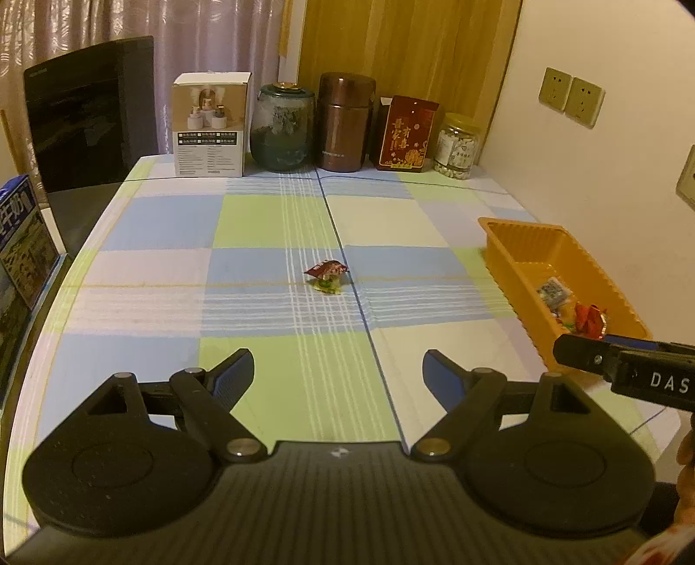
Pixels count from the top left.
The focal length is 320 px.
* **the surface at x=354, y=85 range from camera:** 53.2 cm
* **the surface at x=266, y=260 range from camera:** 41.1 cm
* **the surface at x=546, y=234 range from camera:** 46.8 cm
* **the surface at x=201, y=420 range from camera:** 6.9 cm
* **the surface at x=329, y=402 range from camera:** 28.0 cm
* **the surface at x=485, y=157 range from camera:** 77.5 cm
